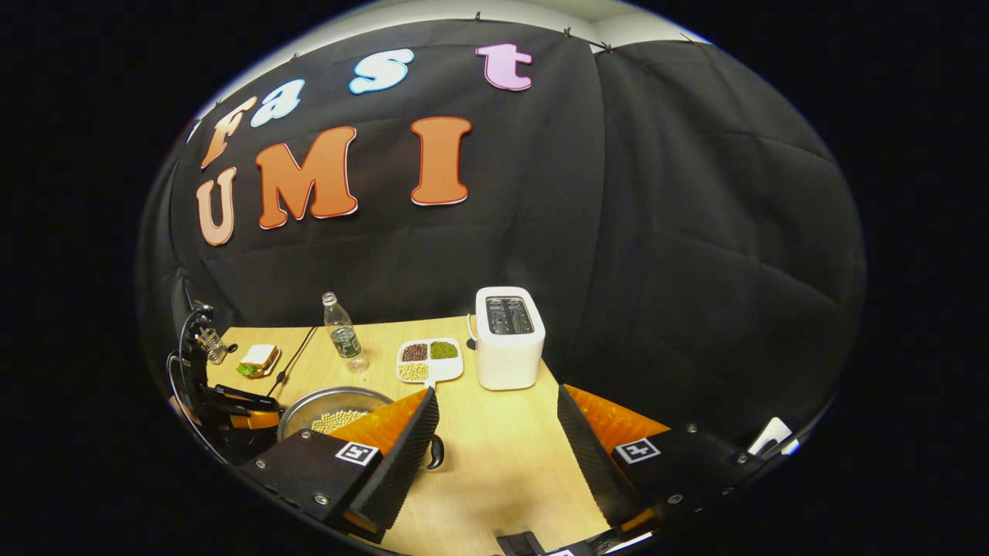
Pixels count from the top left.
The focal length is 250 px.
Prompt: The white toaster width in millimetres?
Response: 106

